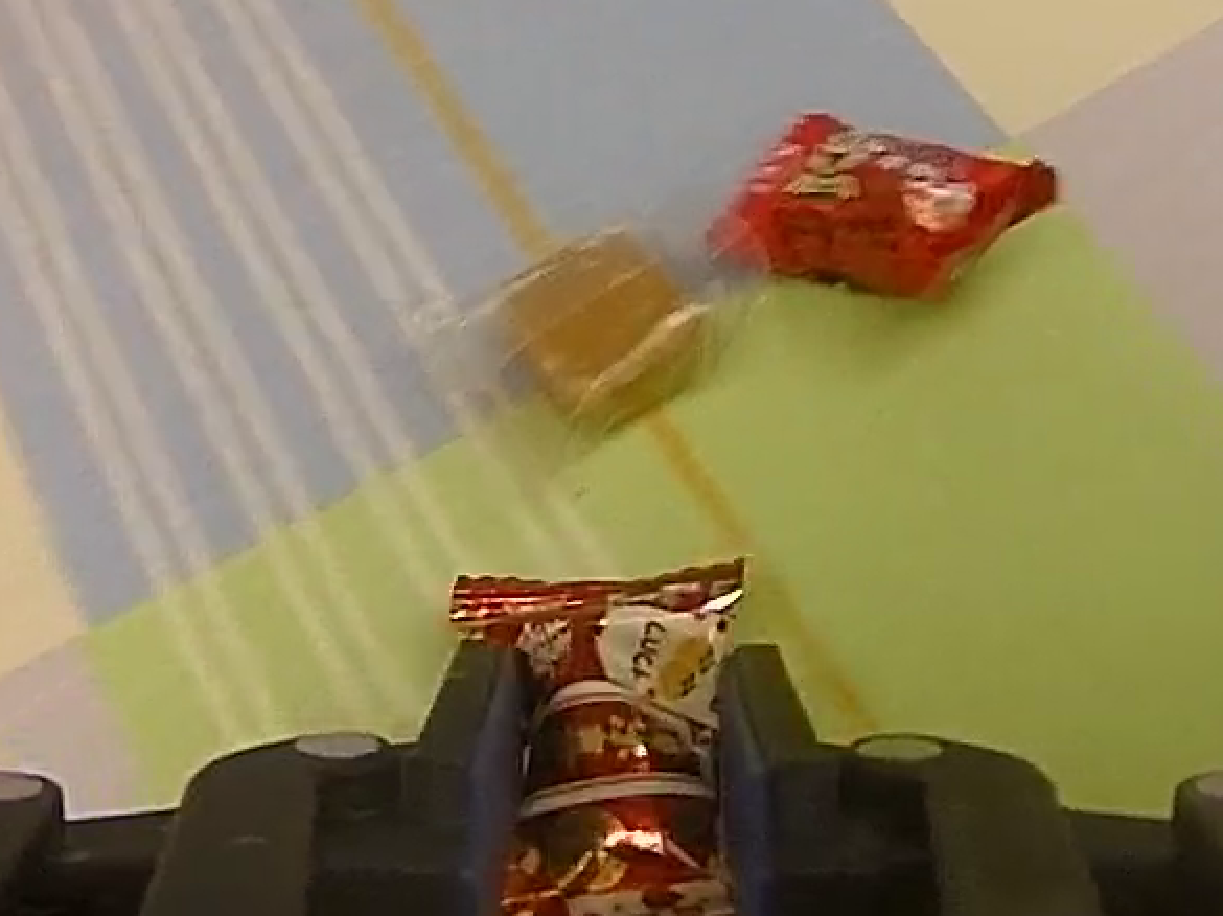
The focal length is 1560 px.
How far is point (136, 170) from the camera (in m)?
0.219
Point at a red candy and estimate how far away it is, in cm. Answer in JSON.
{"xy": [847, 208], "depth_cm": 20.4}
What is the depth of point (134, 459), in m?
0.194
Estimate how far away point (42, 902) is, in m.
0.086
